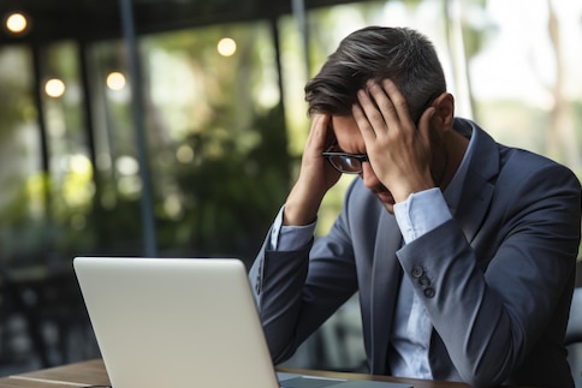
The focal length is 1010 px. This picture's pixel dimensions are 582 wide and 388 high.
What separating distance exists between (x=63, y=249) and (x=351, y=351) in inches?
68.1

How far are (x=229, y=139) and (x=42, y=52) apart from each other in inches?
45.8

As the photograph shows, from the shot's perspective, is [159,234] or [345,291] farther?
[159,234]

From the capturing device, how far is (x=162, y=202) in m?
5.83

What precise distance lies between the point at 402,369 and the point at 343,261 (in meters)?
0.35

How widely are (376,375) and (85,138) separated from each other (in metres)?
3.97

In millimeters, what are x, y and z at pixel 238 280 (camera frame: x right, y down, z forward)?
(-82, 136, 1584)

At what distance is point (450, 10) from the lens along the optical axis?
4811 mm

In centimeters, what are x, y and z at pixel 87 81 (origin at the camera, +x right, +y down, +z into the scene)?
(-117, -65, 579)

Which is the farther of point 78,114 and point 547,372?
point 78,114

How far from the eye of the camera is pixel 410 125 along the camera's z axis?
200 cm

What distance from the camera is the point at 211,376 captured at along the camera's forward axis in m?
1.70

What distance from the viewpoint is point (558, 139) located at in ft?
14.9

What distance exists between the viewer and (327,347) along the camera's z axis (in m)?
5.54

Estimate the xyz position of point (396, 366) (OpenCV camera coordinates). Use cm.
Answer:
(24, 39, 226)

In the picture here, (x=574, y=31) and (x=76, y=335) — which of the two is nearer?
(x=574, y=31)

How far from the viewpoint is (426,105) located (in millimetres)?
2086

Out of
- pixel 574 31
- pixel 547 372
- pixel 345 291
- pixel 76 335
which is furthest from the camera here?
pixel 76 335

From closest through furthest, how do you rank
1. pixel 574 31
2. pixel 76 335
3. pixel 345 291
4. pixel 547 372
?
pixel 547 372
pixel 345 291
pixel 574 31
pixel 76 335

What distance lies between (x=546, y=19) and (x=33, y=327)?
320 cm

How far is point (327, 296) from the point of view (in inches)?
96.8

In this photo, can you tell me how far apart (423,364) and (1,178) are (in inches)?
153

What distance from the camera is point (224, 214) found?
226 inches
